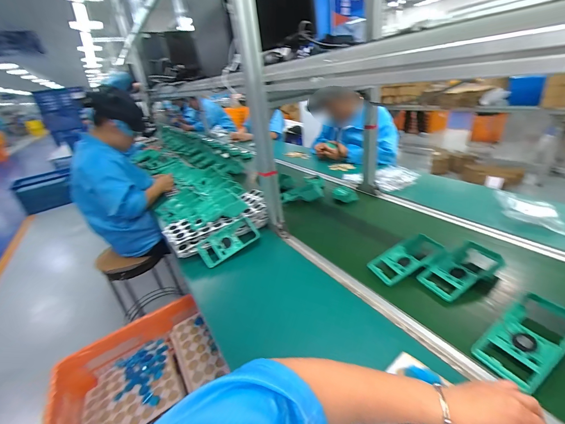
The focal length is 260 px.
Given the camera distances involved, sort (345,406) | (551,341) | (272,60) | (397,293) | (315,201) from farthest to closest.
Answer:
(315,201) → (272,60) → (397,293) → (551,341) → (345,406)

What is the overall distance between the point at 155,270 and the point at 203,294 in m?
1.221

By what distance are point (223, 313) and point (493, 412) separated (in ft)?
2.011

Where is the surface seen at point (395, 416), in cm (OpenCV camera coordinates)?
(13.4, 24.3, 30.9)

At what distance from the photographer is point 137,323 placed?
1.160m

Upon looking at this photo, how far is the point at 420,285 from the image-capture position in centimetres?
60.5

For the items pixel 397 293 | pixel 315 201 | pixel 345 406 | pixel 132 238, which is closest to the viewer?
pixel 345 406

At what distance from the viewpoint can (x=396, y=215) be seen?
1.049m

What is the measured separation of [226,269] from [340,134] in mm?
1142

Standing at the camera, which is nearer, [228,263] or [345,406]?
[345,406]

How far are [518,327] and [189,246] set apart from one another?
801 millimetres

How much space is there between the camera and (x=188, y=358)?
3.167ft

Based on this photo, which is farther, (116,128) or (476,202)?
(116,128)

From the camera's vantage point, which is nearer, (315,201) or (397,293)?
(397,293)

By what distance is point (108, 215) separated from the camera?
123.5 cm

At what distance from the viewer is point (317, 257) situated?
29.56 inches

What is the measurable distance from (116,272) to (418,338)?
1531mm

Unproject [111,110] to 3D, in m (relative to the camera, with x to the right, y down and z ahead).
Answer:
(-0.836, -0.494, 1.269)

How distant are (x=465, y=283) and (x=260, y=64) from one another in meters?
0.707

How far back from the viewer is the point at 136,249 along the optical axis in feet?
4.533

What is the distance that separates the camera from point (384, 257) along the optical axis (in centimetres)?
67.9

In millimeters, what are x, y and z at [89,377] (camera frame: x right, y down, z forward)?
(-764, 656, 1029)

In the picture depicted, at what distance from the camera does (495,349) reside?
1.483 feet
